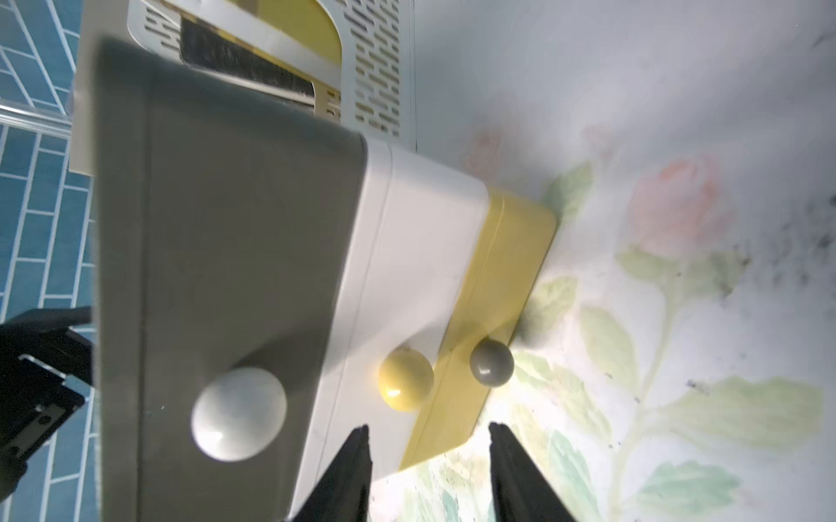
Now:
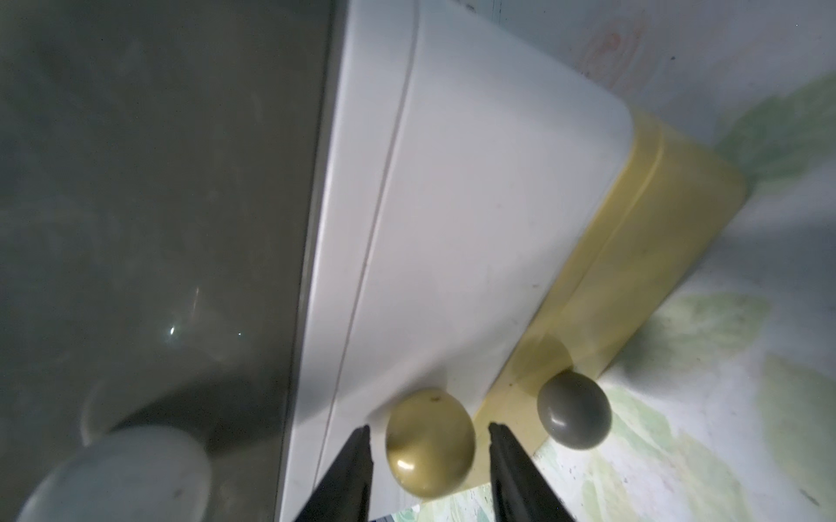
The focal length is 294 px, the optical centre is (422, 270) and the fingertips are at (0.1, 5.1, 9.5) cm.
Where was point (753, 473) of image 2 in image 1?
[587, 373]
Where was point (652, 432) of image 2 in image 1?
[541, 372]
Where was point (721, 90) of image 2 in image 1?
[539, 170]
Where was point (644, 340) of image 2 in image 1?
[527, 315]
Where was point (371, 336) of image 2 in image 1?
[371, 306]
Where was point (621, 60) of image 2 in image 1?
[492, 151]
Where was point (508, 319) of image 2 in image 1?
[444, 299]
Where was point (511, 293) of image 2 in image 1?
[446, 284]
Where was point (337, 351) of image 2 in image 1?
[351, 318]
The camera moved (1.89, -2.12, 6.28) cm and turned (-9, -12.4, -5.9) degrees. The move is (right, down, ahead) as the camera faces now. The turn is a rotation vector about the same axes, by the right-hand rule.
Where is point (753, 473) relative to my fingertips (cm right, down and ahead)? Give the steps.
Match in image 1: (587, 373)
Lens distortion: small
Corrected for the turn = (587, 373) rotated by (9, 12.4, 5.9) degrees = (661, 356)
Shift in y = 356 - 473 = -117 px
Pixels from centre = 356 - 270 = 86 px
Depth = (focal length * move down - pixels from centre * move ahead) / shift = (294 * (-2.12) - 86 * 6.28) / (-117) = (-623.28 - 540.08) / (-117) = -1163.36 / (-117) = 9.9 cm
Right of the camera ~ 11.3 cm
Down from the camera ~ 6.4 cm
Offset = (right, down, depth) - fingertips = (11.3, 6.4, 9.9) - (0.1, 5.1, 9.5) = (11.2, 1.3, 0.4) cm
Is that point where the fingertips would close? no
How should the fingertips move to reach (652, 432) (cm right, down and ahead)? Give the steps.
Match in image 1: (541, 372)
Lens distortion: small
Corrected for the turn = (541, 372) rotated by (9, 12.4, 5.9) degrees = (605, 347)
Shift in y = 347 - 432 = -85 px
Pixels from centre = 347 - 270 = 77 px
Depth = (focal length * move down - pixels from centre * move ahead) / shift = (294 * (-2.12) - 77 * 6.28) / (-85) = (-623.28 - 483.56) / (-85) = -1106.84 / (-85) = 13.0 cm
Right of the camera ~ 10.2 cm
Down from the camera ~ 6.6 cm
Offset = (right, down, depth) - fingertips = (10.2, 6.6, 13.0) - (0.1, 5.1, 9.5) = (10.1, 1.5, 3.5) cm
Is that point where the fingertips would close? no
